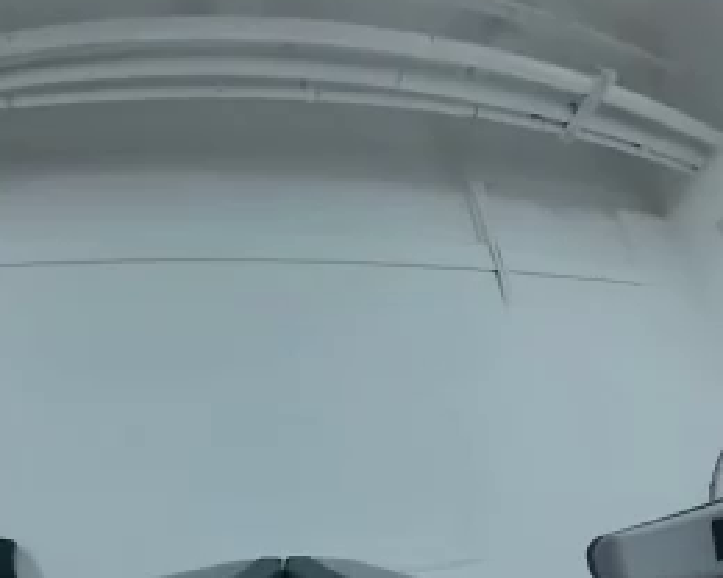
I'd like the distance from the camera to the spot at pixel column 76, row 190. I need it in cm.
~153.4 cm
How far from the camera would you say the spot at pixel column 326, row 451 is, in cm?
~124.1 cm
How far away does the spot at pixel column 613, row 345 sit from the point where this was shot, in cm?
~175.1 cm
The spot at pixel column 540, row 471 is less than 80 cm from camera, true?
No
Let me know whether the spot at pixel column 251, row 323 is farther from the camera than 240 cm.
No
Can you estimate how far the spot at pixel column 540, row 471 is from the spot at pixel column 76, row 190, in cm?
~213.9 cm
